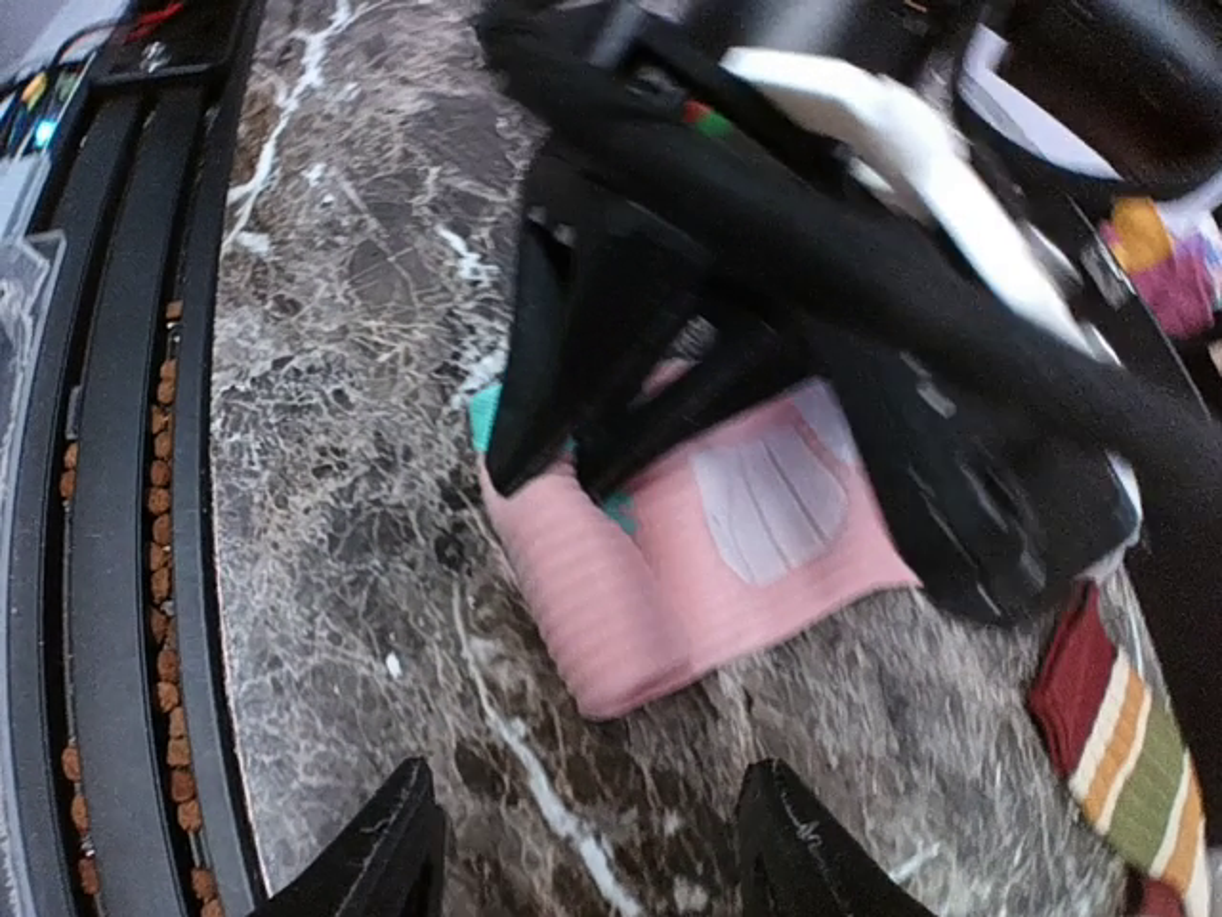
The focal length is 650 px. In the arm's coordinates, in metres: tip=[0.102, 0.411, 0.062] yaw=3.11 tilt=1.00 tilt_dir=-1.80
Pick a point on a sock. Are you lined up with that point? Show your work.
Sock: pixel (1114, 740)
Spot straight below the gripper: (527, 795)
Gap right in the picture ≈ 0.231 m
Gap up in the picture ≈ -0.007 m (measured parallel to the ground, though from here the point appears above the landing spot)
Picture right, in the arm's axes = (cos(yaw), sin(yaw)) = (cos(3.11), sin(3.11)) = (-1.000, 0.032)
Picture up, in the arm's axes = (-sin(yaw), cos(yaw)) = (-0.032, -1.000)
Move = gap right × picture right + gap up × picture up = 0.231 × (-1.000, 0.032) + (-0.007) × (-0.032, -1.000) = (-0.231, 0.014) m
Target = tip + move = (0.102, 0.411) + (-0.231, 0.014) = (-0.129, 0.425) m
Length of the move = √((-0.231)² + 0.014²) = 0.231 m
Lined up (within 0.02 m)? 0.231 ≥ 0.02, so no
